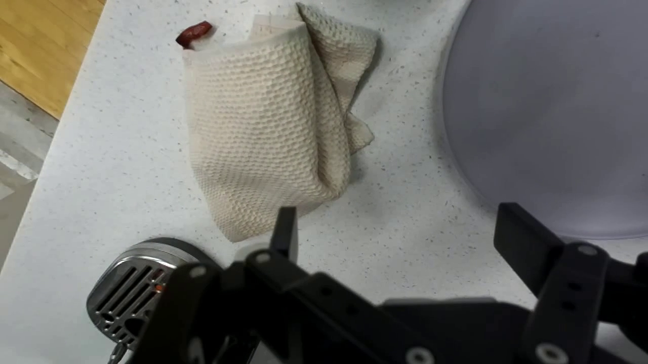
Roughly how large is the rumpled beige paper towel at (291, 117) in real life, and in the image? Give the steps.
Physical size ≈ 14.2 cm
Edge pixels: (252, 23), (326, 201)
Size in the image = sqrt((326 - 252)^2 + (201 - 23)^2) = 193 px
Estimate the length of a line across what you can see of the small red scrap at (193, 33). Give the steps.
Physical size ≈ 2.8 cm
Edge pixels: (181, 45), (207, 21)
Size in the image = sqrt((207 - 181)^2 + (45 - 21)^2) = 35 px
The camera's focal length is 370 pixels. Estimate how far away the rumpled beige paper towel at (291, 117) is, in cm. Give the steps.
Depth = focal length * physical size / size in the image = 370 * 14.2 / 193 = 27.2 cm
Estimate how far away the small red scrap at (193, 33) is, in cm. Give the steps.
Depth = focal length * physical size / size in the image = 370 * 2.8 / 35 = 29.6 cm
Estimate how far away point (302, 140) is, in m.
0.256
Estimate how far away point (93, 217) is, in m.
0.425
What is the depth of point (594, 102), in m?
0.271
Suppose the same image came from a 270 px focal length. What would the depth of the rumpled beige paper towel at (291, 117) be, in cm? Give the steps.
Depth = focal length * physical size / size in the image = 270 * 14.2 / 193 = 19.9 cm
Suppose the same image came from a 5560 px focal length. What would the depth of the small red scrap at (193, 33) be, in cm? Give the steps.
Depth = focal length * physical size / size in the image = 5560 * 2.8 / 35 = 444.8 cm
